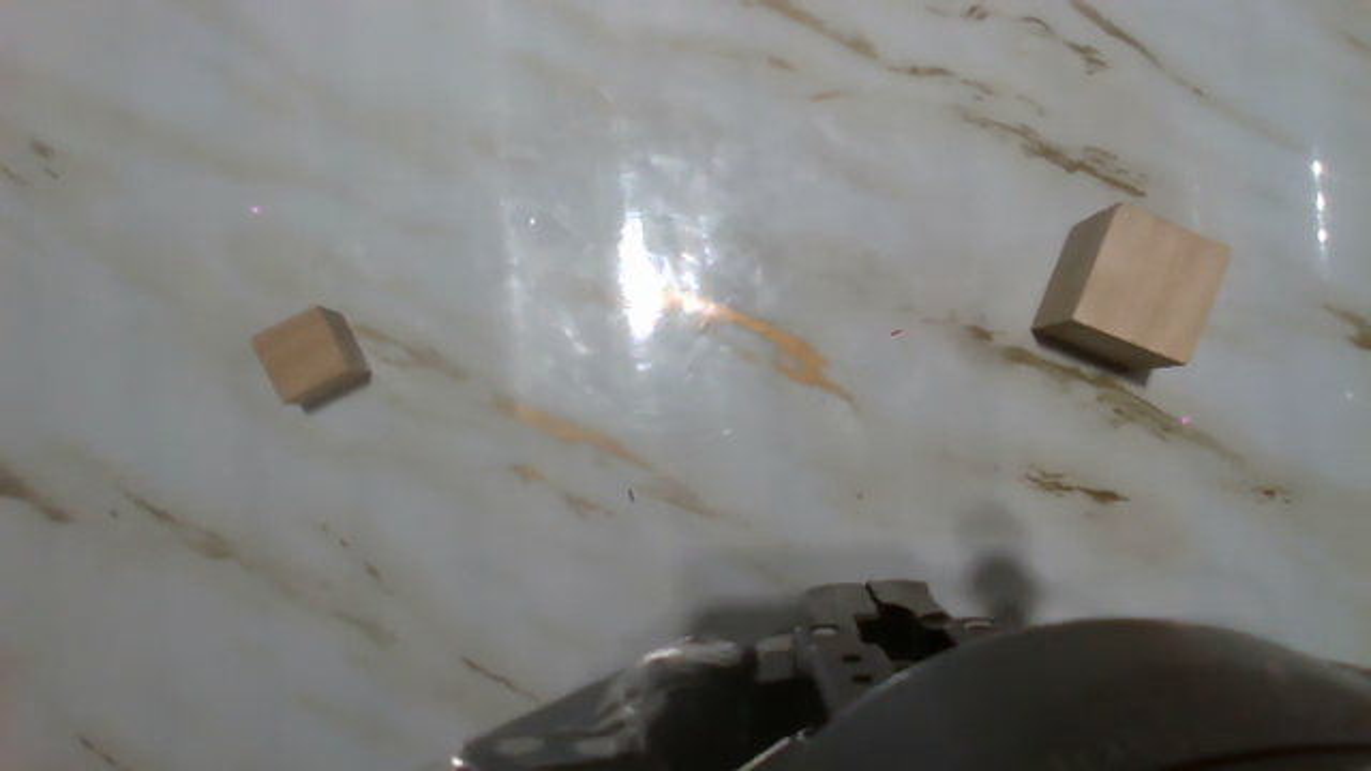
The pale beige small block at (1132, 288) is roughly 6.2 cm across.
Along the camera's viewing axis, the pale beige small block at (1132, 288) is 38.1 cm out.
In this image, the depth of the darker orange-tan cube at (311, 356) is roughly 39.1 cm.
